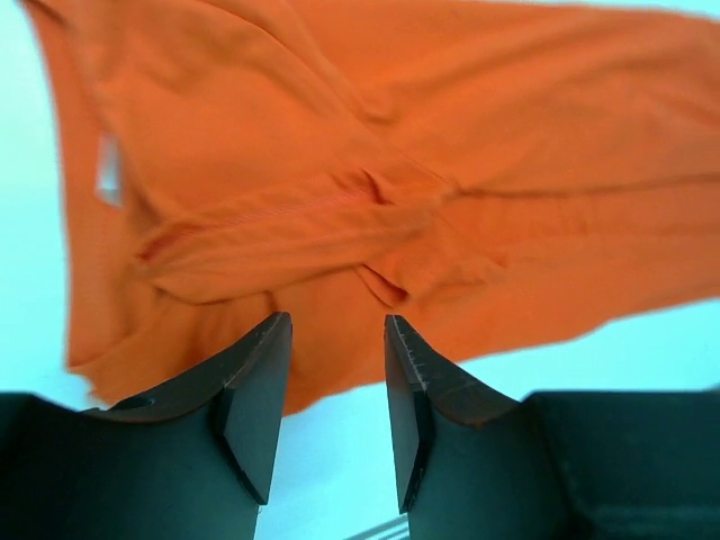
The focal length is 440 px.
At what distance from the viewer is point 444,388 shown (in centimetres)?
8.3

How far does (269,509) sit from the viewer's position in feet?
0.338

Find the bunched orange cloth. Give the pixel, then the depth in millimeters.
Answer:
[371, 169], 252 millimeters

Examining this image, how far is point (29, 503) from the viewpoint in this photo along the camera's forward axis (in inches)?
1.32

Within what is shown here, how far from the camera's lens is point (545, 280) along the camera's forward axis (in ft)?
1.014

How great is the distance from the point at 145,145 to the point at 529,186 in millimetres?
233

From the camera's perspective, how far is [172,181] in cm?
22.4

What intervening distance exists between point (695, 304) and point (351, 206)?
0.317 m

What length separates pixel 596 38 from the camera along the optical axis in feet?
0.959

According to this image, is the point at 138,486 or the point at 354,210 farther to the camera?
the point at 354,210

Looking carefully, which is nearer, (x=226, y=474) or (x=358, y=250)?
(x=226, y=474)

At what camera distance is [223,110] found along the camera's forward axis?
0.229 meters

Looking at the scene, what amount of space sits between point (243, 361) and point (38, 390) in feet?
0.622

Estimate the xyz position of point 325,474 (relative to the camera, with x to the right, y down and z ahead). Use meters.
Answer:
(-0.016, 0.128, 0.281)

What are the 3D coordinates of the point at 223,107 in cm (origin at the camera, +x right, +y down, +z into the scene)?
(-6.7, -8.7, 22.8)

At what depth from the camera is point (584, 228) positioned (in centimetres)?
31.4

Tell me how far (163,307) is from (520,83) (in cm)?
25.4

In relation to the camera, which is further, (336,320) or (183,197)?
(336,320)
